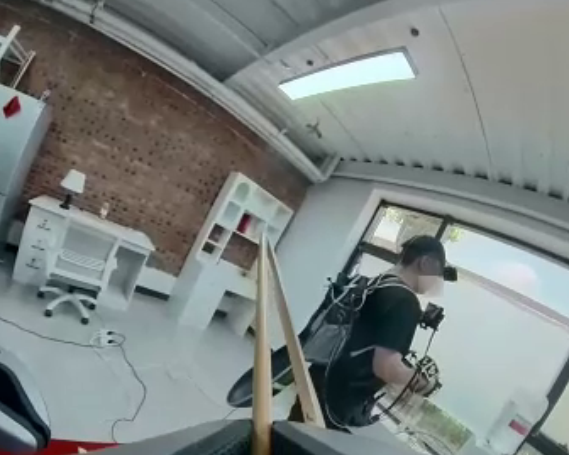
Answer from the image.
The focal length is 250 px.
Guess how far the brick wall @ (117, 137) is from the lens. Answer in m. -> It's roughly 2.611 m from the lens.
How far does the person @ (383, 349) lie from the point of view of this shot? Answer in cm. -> 82.9 cm, roughly.
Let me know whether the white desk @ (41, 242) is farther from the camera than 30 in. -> Yes
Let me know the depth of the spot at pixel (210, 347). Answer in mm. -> About 2610 mm from the camera.
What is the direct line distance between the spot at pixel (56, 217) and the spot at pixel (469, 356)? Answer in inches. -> Looks like 160.4 in.
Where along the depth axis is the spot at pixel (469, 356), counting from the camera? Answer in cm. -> Roughly 198.9 cm from the viewpoint.
